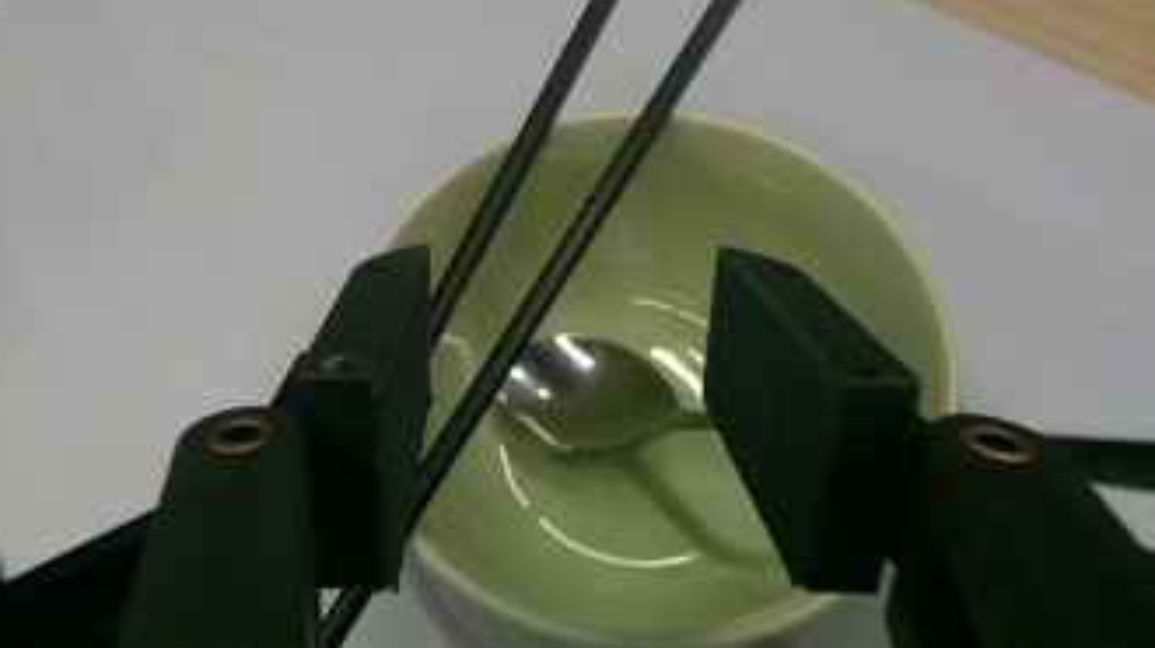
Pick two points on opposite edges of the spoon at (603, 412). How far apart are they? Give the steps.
Real span ≈ 3.0 cm
Endpoints: (583, 454), (633, 354)
Span in pixels = √((633 − 583)² + (454 − 354)²) = 112 px
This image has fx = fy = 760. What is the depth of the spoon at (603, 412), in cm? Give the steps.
Depth = focal length × real span / span in pixels = 760 × 3.0 / 112 = 20.4 cm
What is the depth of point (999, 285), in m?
0.229
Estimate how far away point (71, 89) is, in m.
0.332
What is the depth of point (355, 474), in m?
0.074
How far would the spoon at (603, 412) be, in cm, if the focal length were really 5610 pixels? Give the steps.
Depth = focal length × real span / span in pixels = 5610 × 3.0 / 112 = 150.3 cm
